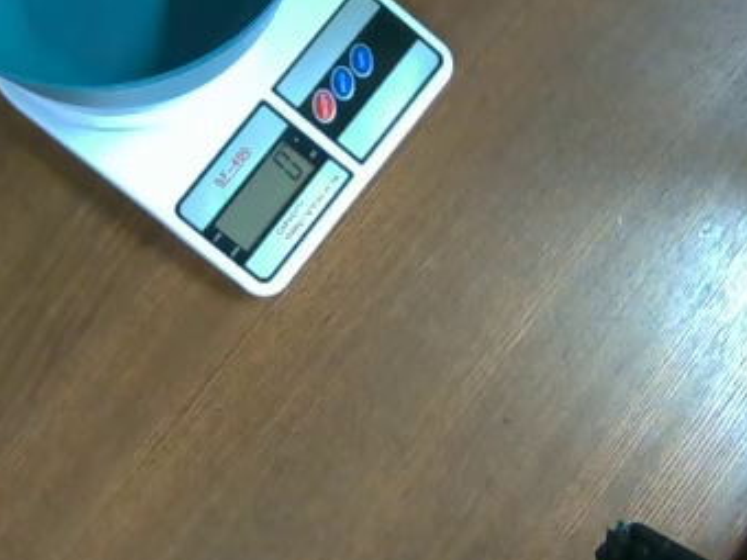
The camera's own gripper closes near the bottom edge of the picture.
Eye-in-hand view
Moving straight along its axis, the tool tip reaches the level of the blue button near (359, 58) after 0.285 m.
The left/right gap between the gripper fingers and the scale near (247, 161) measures 0.013 m to the left.
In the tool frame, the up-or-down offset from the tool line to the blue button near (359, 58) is 0.028 m up.
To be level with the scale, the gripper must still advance 0.256 m.
